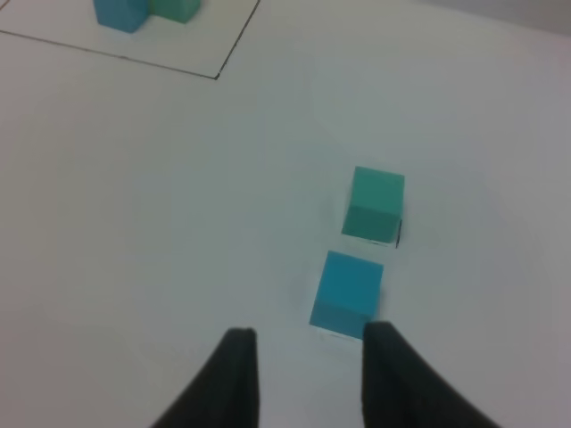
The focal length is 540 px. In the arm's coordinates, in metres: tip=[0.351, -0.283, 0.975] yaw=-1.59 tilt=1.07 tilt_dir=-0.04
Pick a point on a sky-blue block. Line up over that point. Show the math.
Sky-blue block: pixel (348, 294)
Going straight down, the gripper lands: below the image
Error right in the image ≈ 0.046 m
Error up in the image ≈ 0.131 m
Image right, in the arm's axes = (cos(yaw), sin(yaw)) = (cos(-1.59), sin(-1.59)) = (-0.019, -1.000)
Image up, in the arm's axes = (-sin(yaw), cos(yaw)) = (1.000, -0.019)
Move = error right * image right + error up * image up = 0.046 * (-0.019, -1.000) + 0.131 * (1.000, -0.019) = (0.130, -0.048) m
Target = tip + move = (0.351, -0.283) + (0.130, -0.048) = (0.481, -0.331) m
Distance to move = sqrt(0.130^2 + (-0.048)^2) = 0.139 m
Lined up to begin with (within 0.02 m)? 0.139 >= 0.02, so no
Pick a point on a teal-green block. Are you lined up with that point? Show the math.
Teal-green block: pixel (375, 205)
Going straight down, the gripper lands: below the image
Error right in the image ≈ 0.073 m
Error up in the image ≈ 0.209 m
Image right, in the arm's axes = (cos(yaw), sin(yaw)) = (cos(-1.59), sin(-1.59)) = (-0.019, -1.000)
Image up, in the arm's axes = (-sin(yaw), cos(yaw)) = (1.000, -0.019)
Move = error right * image right + error up * image up = 0.073 * (-0.019, -1.000) + 0.209 * (1.000, -0.019) = (0.208, -0.077) m
Target = tip + move = (0.351, -0.283) + (0.208, -0.077) = (0.559, -0.360) m
Distance to move = sqrt(0.208^2 + (-0.077)^2) = 0.222 m
Lined up (within 0.02 m)? 0.222 >= 0.02, so no
